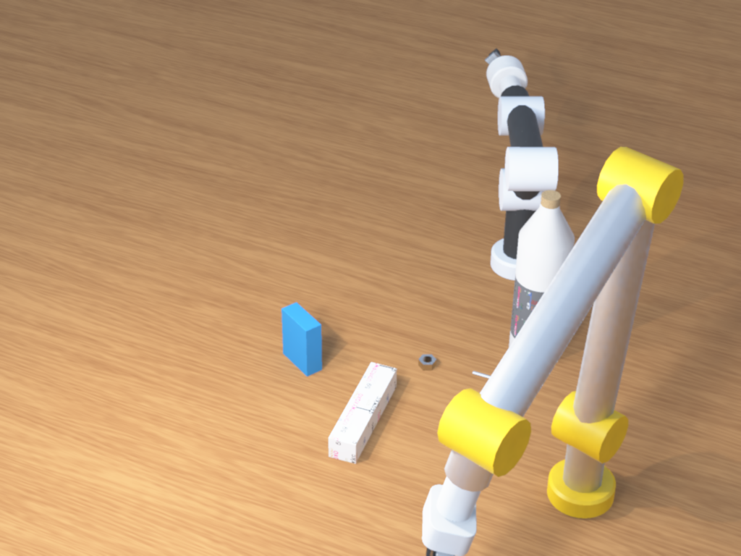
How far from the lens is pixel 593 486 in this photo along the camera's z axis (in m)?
2.072

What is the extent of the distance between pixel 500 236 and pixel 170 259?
24.11 inches

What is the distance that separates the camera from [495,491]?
2126mm

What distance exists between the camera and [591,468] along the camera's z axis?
2.046 m

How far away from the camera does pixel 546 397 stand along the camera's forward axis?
2294mm

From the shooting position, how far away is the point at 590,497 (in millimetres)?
2069

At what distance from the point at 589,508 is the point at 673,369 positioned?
387 mm

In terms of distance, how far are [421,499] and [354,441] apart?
5.29 inches

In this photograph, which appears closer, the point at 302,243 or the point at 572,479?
the point at 572,479

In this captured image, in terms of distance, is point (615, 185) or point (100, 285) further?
point (100, 285)

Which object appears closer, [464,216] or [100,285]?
[100,285]

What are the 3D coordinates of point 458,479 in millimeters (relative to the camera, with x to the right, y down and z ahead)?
(105, 240, 1689)

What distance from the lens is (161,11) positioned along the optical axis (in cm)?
338.0

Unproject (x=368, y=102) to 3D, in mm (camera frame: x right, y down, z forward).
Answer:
(-4, -376, 3045)

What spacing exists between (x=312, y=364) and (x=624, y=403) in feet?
1.668

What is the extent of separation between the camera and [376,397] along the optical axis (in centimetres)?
222.9

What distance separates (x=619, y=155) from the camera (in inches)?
71.45
